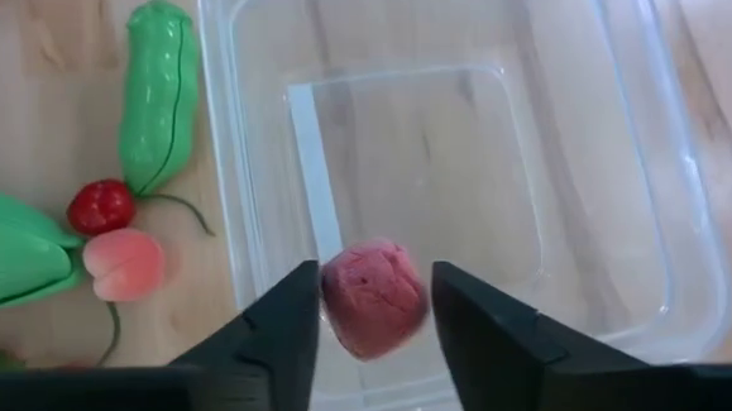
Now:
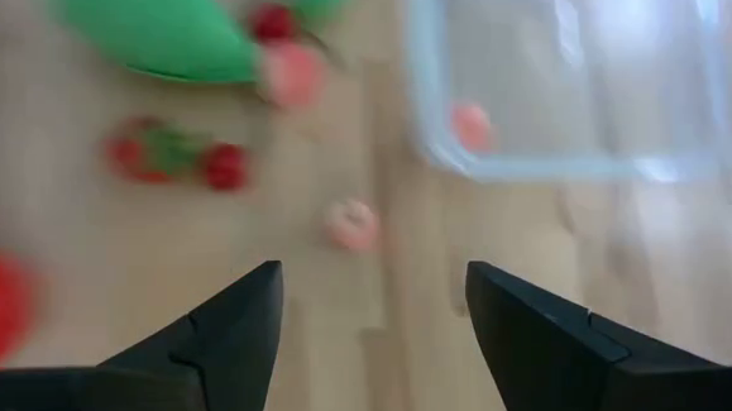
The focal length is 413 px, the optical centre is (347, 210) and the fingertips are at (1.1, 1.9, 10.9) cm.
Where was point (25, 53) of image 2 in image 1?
out of view
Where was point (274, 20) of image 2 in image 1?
[99, 204]
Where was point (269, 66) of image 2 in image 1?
[103, 259]
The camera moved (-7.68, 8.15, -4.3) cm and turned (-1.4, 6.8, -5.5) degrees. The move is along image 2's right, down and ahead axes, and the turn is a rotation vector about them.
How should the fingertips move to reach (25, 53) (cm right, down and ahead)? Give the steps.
In image 1: out of view, so can't triangulate
Depth ≈ 19.2 cm
Right of the camera ≈ -15.2 cm
Down from the camera ≈ -7.4 cm
From the fingertips = (right, down, depth) − fingertips = (-15.2, -7.4, 19.2) − (1.1, 1.9, 10.9) = (-16.3, -9.3, 8.3) cm
Between the fingers? no
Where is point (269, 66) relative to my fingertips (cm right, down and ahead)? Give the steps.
In image 1: (103, 259)
Lens distortion: small
With the camera's turn undone = (103, 259) rotated by (1.4, -6.8, 5.5) degrees = (29, 224)
Disparity in x = 29 − 269 = -240 px
Pixels from centre = 29 − 347 = -318 px
Depth = (focal length × move right − pixels from centre × move ahead) ÷ disparity = (413 × (-7.68) − (-318) × (-4.3)) ÷ (-240) = (-3171.84 − 1367.4) ÷ (-240) = -4539.24 ÷ (-240) = 18.9 cm
Right of the camera = (x − centre x) × depth ÷ focal length = (269 − 347) × 18.9 ÷ 413 = -3.6 cm
Down from the camera = (y − centre y) × depth ÷ focal length = (66 − 210) × 18.9 ÷ 413 = -6.6 cm
From the fingertips = (right, down, depth) − fingertips = (-3.6, -6.6, 18.9) − (1.1, 1.9, 10.9) = (-4.7, -8.5, 8.0) cm
Between the fingers? no
